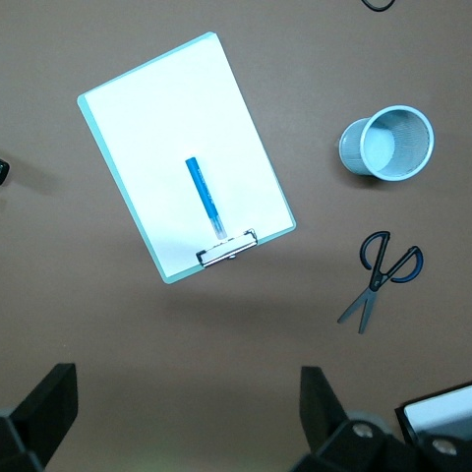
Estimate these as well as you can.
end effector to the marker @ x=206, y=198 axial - 41 centimeters
